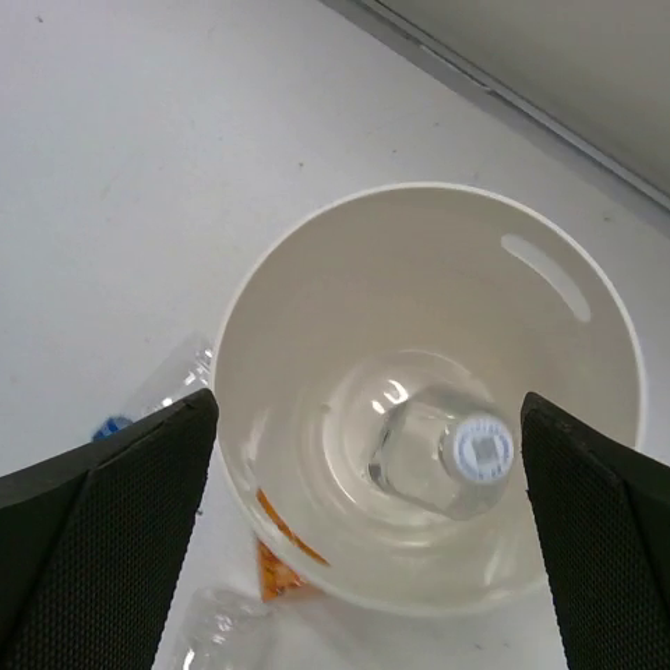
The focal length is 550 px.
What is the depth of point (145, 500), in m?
0.108
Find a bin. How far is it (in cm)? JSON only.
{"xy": [306, 323], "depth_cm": 30.8}
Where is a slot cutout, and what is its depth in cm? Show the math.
Location: (546, 275)
Edge pixels: (507, 233), (591, 314)
Apparent size = sqrt((591 - 507)**2 + (314 - 233)**2) = 117 px
Physical size ~ 6.4 cm
Distance = focal length * physical size / apparent size = 550 * 6.4 / 117 = 30.1 cm
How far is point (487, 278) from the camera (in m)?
0.326
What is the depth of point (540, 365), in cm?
33.2
